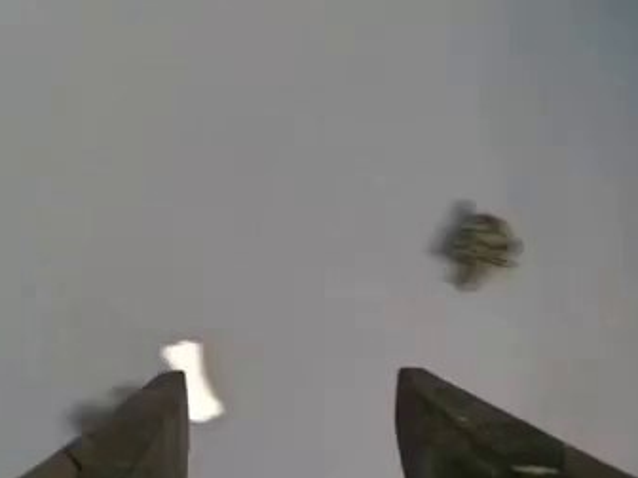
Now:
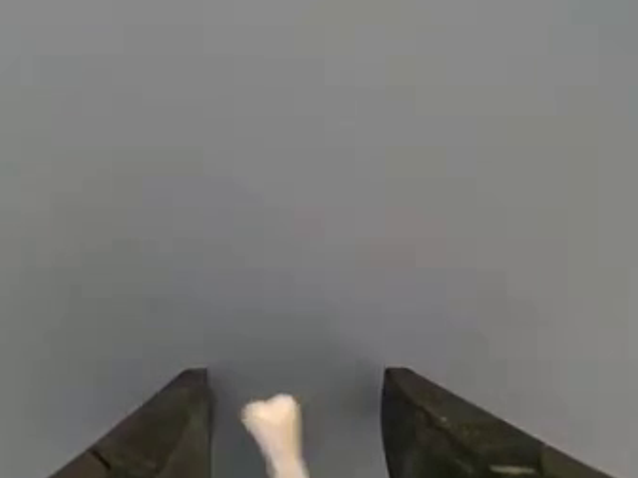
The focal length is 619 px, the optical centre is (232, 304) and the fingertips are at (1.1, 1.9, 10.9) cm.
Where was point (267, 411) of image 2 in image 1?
[176, 352]
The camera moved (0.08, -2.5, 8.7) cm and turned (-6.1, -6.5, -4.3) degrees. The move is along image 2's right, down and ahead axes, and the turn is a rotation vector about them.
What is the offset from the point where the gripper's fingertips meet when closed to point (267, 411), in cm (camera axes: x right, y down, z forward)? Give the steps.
Match in image 1: (176, 352)
Lens distortion: small
Corrected for the turn = (176, 352) rotated by (6.1, 6.5, 4.3) degrees = (245, 284)
Disparity in y = 284 - 411 = -127 px
Pixels from centre = 284 - 304 = -20 px
Depth = (focal length × move down - pixels from centre × move ahead) / disparity = (619 × (-2.5) - (-20) × 8.7) / (-127) = (-1547.5 - (-174)) / (-127) = -1373.5 / (-127) = 10.8 cm
Right of the camera = (x - centre x) × depth / focal length = (267 - 232) × 10.8 / 619 = 0.6 cm
Down from the camera = (y - centre y) × depth / focal length = (411 - 304) × 10.8 / 619 = 1.9 cm
Offset = (right, down, depth) - fingertips = (0.6, 1.9, 10.8) - (1.1, 1.9, 10.9) = (-0.5, 0.0, -0.1) cm
Between the fingers? yes
